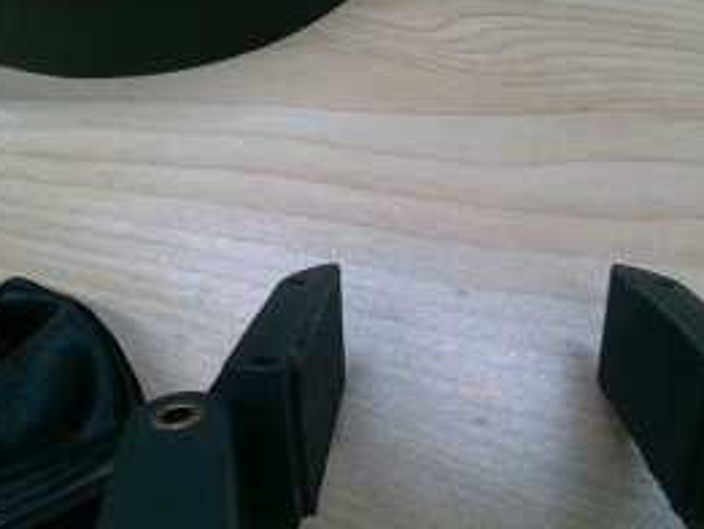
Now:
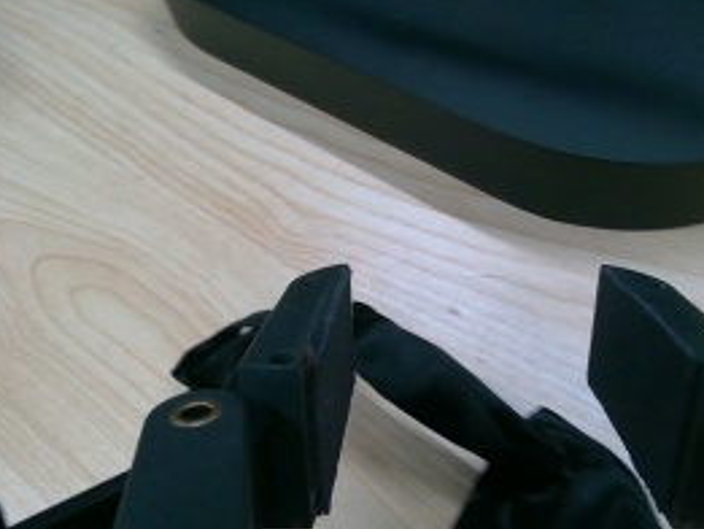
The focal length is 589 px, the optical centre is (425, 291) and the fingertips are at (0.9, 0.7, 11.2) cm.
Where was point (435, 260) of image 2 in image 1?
out of view
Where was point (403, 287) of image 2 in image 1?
out of view
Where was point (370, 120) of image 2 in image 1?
out of view
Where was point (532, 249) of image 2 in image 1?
[44, 114]
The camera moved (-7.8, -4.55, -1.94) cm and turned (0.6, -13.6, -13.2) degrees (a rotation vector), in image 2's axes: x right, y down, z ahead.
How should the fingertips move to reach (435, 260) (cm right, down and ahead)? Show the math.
In image 1: out of view, so can't triangulate
Depth by eye ≈ 18.0 cm
Right of the camera = (x - centre x) · depth / focal length = (435 - 425) · 18.0 / 589 = 0.3 cm
Down from the camera = (y - centre y) · depth / focal length = (260 - 291) · 18.0 / 589 = -0.9 cm
Offset = (right, down, depth) - fingertips = (0.3, -0.9, 18.0) - (0.9, 0.7, 11.2) = (-0.6, -1.6, 6.8) cm
Between the fingers? no
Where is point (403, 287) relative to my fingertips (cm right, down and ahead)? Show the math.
In image 1: out of view, so can't triangulate
Depth by eye ≈ 17.6 cm
Right of the camera = (x - centre x) · depth / focal length = (403 - 425) · 17.6 / 589 = -0.7 cm
Down from the camera = (y - centre y) · depth / focal length = (287 - 291) · 17.6 / 589 = -0.1 cm
Offset = (right, down, depth) - fingertips = (-0.7, -0.1, 17.6) - (0.9, 0.7, 11.2) = (-1.6, -0.8, 6.4) cm
Between the fingers? no
